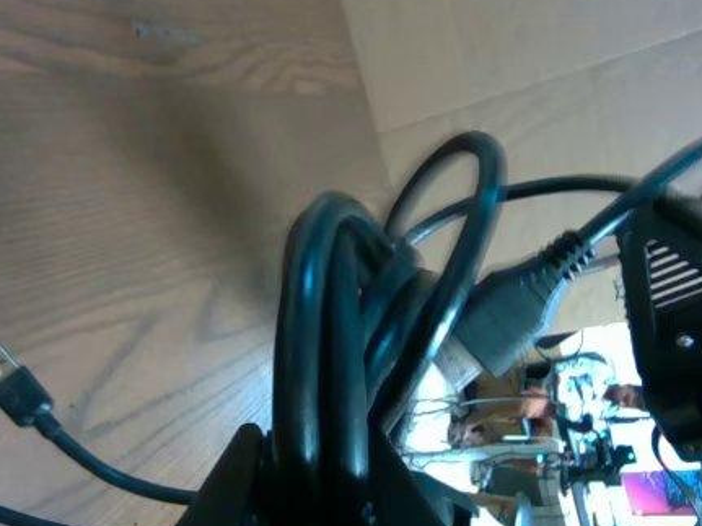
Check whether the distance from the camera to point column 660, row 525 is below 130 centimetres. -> No.
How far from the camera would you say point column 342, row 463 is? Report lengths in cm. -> 7.8 centimetres.
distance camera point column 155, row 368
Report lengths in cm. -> 38.3 centimetres.
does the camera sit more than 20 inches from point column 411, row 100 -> Yes.
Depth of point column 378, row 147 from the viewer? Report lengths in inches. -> 36.5 inches.
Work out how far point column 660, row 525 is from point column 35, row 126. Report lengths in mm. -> 2953 millimetres.
